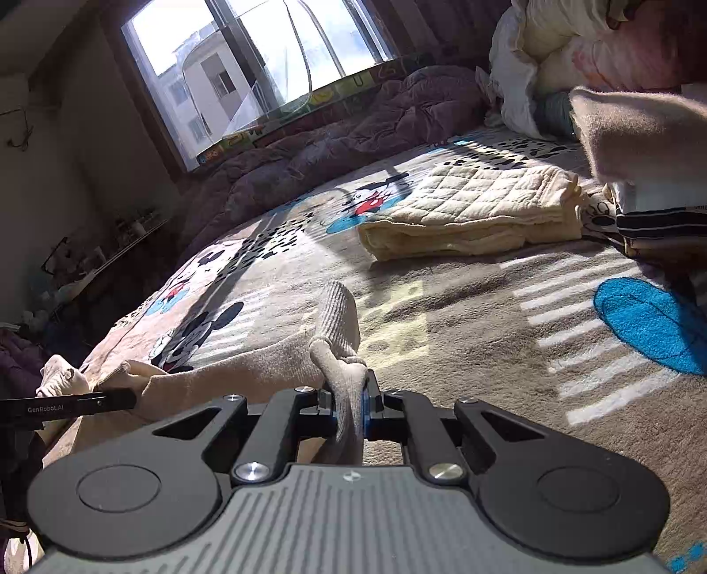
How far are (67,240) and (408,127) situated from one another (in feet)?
6.378

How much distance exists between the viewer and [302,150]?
1.352 metres

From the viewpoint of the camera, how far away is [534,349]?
19.8 cm

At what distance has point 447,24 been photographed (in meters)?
1.110

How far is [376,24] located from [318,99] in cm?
51.1

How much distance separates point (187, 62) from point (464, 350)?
203.0cm

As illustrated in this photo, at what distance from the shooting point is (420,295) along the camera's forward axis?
12.36 inches

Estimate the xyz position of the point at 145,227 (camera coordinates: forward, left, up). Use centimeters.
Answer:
(158.7, 115.0, 40.0)

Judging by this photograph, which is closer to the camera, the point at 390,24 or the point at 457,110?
the point at 457,110

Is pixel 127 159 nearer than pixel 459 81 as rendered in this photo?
No

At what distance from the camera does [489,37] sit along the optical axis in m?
1.097

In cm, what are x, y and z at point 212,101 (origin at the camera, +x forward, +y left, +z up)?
(146.6, 74.4, 108.2)

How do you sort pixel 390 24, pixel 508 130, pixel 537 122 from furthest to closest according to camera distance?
1. pixel 390 24
2. pixel 508 130
3. pixel 537 122

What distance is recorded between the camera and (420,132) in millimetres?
1119

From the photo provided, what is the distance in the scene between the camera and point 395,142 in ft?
3.851

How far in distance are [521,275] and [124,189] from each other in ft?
7.335

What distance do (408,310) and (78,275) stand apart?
196.0 cm

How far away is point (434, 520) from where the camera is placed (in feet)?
0.142

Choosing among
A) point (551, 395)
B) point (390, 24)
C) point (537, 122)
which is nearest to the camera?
point (551, 395)

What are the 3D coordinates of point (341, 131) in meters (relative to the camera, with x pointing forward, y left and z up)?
(1.326, 0.028, 0.737)

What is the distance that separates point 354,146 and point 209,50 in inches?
43.77

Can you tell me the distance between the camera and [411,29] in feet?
3.869
